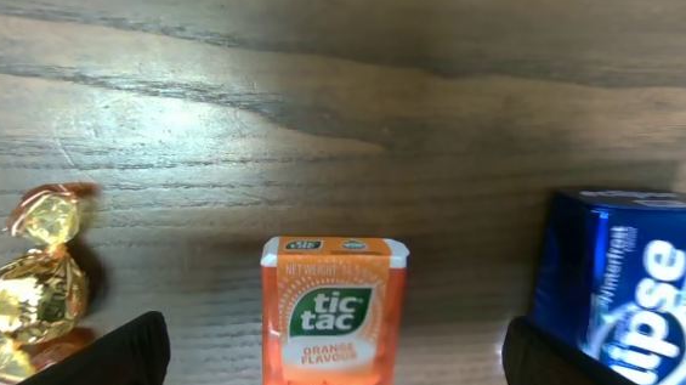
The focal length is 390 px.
(1) If the gripper shifted slightly left, as seen from its camera, would its distance to the gold candy at column 38, row 284 become larger or smaller?
Solution: smaller
(2) If the gold candy at column 38, row 284 were pushed directly toward the centre of the photo, which way would it move in the image, left or right?
Solution: right
